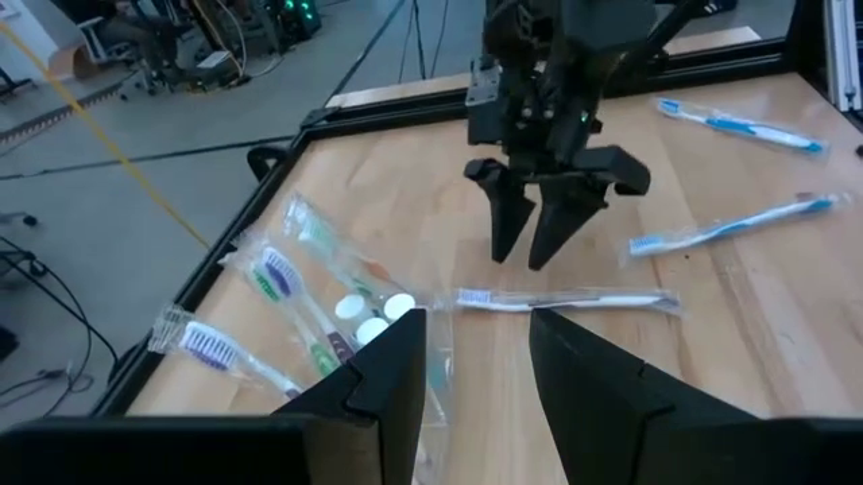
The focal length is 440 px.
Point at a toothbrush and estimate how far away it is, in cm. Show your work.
Pixel: (651, 244)
Opposite edges: (628, 250), (835, 204)
Apparent size = √((835 − 628)² + (250 − 204)²) = 212 px
True size ≈ 18.7 cm
Distance from the camera = focal length × true size / apparent size = 440 × 18.7 / 212 = 38.8 cm
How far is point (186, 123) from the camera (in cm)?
357.7
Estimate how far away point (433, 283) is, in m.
0.44
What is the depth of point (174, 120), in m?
3.71
